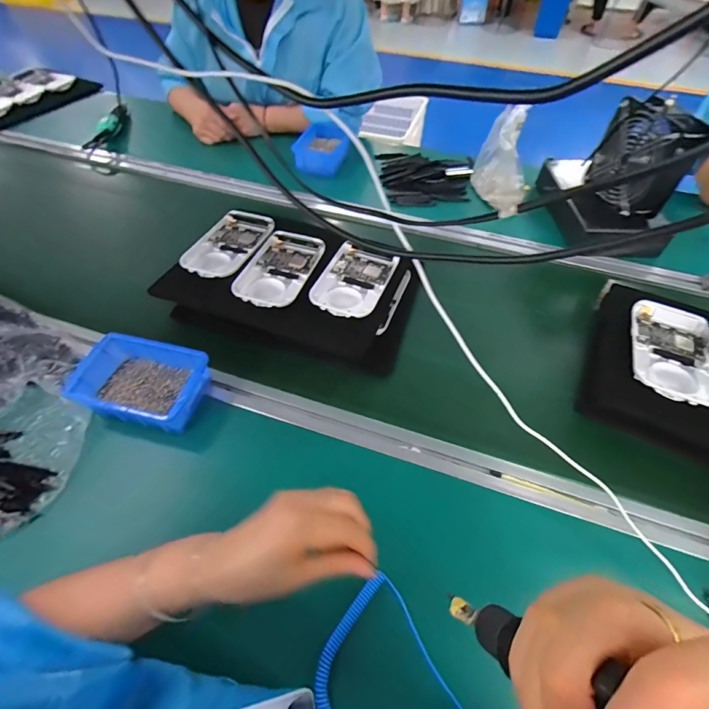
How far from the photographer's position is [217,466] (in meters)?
0.49

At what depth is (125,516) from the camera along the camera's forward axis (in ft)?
1.47

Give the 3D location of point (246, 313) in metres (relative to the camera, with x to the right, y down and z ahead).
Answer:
(-0.153, -0.059, 0.550)

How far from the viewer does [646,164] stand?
604 mm

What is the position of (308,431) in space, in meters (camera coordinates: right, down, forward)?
(-0.060, 0.100, 0.507)

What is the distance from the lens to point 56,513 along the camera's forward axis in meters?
0.43

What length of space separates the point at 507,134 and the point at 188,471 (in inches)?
28.85

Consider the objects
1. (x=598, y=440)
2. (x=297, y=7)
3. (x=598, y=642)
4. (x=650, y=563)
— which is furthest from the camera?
(x=297, y=7)

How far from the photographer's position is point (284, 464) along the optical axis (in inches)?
19.79

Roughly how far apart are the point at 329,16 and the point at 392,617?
1.10 m

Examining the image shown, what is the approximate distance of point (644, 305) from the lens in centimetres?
54.6

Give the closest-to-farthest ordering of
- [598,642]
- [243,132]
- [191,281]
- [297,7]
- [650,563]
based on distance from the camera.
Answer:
[598,642], [650,563], [191,281], [297,7], [243,132]

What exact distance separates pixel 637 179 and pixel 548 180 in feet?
0.70

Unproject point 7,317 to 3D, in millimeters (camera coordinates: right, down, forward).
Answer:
(-470, -49, 526)

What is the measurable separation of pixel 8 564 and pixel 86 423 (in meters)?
0.15

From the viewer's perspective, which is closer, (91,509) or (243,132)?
(91,509)

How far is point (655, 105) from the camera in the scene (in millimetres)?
589

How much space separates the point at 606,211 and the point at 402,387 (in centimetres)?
48.0

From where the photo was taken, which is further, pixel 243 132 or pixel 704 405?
pixel 243 132

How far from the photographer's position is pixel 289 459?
19.84 inches

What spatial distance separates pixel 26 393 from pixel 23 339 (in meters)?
0.07

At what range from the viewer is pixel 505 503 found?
449 millimetres

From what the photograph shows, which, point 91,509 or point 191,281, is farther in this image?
point 191,281
